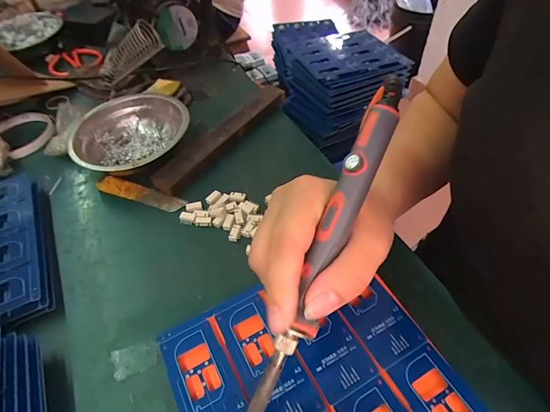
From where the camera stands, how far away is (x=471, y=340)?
0.826 feet

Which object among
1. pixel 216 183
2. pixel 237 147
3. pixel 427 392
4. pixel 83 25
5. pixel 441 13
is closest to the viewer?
pixel 427 392

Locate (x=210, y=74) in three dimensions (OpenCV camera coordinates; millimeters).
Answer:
(-96, -197, 518)

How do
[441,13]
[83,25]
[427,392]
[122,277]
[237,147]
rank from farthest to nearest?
[441,13] > [83,25] > [237,147] > [122,277] > [427,392]

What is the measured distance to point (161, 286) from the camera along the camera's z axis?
291mm

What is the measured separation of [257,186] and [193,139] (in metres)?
0.096

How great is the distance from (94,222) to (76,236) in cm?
2.1

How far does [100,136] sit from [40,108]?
0.488 feet

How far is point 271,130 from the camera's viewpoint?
425 mm

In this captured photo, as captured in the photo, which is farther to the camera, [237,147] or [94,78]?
[94,78]

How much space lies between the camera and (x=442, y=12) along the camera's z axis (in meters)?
1.467

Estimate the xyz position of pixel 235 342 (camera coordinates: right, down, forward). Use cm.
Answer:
(-2.7, 9.3, 23.7)

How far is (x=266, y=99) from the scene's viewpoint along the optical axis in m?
0.444

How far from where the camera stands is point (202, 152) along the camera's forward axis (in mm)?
381

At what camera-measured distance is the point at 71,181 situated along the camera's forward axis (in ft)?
1.266

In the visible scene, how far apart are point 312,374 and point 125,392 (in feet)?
0.430

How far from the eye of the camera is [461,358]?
0.810ft

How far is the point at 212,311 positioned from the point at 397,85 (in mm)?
194

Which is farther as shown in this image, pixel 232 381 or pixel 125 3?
pixel 125 3

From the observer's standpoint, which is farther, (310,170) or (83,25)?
(83,25)

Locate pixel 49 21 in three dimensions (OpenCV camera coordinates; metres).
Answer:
(-0.392, -0.322, 0.604)

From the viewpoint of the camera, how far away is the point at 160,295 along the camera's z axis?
0.286 meters

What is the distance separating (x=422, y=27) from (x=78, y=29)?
5.408 feet
